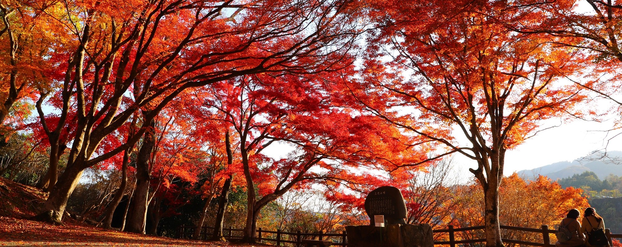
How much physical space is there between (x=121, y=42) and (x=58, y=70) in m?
4.25

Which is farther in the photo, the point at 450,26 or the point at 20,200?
the point at 20,200

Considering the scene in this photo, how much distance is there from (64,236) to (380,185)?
919 cm

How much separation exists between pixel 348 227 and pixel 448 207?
10.8m

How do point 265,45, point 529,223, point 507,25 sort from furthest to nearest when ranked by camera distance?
point 529,223, point 265,45, point 507,25

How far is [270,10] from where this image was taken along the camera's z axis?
309 inches

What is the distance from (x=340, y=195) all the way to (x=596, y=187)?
58537 mm

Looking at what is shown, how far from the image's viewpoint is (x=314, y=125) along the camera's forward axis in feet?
36.1

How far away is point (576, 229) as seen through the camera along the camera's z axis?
5.60 m

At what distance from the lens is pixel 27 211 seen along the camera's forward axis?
10.3 metres

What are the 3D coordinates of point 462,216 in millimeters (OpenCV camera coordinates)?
(8089, 4971, 18125)

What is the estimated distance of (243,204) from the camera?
23703 mm

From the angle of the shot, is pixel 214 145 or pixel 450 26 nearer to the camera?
pixel 450 26

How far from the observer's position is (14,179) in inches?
910

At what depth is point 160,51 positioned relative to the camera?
9812mm

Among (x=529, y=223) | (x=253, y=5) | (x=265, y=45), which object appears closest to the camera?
(x=253, y=5)

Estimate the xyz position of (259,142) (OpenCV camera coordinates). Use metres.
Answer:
(-2.08, 0.76, 13.80)

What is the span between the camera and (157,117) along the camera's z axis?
14117mm

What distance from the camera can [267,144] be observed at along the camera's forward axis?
1381 cm

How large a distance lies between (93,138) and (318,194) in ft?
45.6

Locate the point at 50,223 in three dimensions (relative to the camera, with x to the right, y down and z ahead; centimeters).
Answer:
(-611, 234, 796)

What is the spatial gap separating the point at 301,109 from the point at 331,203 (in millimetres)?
7570

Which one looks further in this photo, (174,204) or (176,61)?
(174,204)
